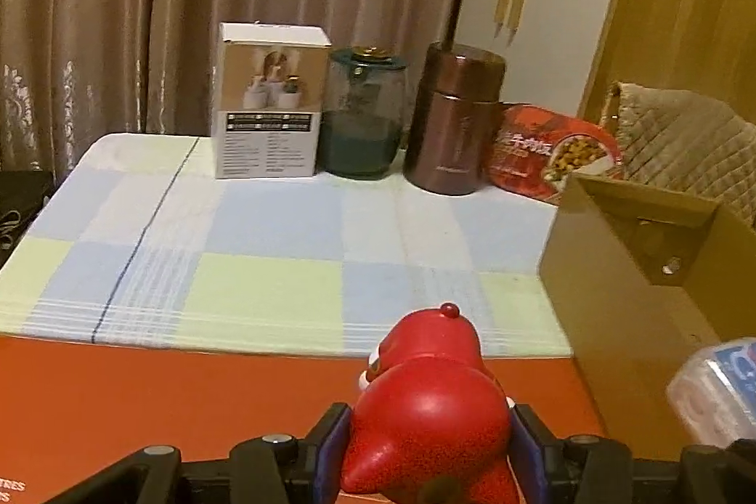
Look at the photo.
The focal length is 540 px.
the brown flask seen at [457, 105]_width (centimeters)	11.5
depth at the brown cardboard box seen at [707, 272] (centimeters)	60.5
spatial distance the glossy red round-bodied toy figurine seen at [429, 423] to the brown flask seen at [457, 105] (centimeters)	60.9
